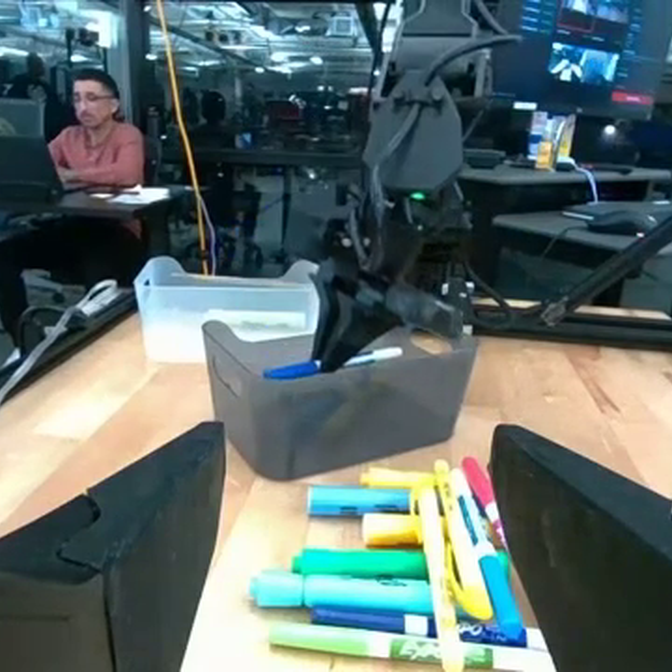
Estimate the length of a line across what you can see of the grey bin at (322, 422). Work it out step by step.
Real size: about 19.2 cm
Opposite edges: (213, 398), (458, 411)
Apparent size = sqrt((458 - 213)^2 + (411 - 398)^2) = 245 px
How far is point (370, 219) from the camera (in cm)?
42.6
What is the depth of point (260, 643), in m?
0.295
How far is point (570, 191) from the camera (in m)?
1.340
